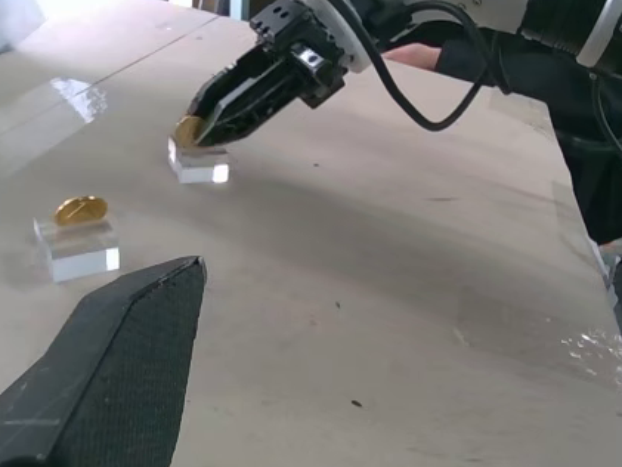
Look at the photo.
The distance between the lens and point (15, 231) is 29cm.
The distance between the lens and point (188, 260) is 10cm.
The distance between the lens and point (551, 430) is 24cm.
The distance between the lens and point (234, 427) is 21cm.
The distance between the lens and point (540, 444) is 23cm.
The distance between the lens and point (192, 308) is 10cm.
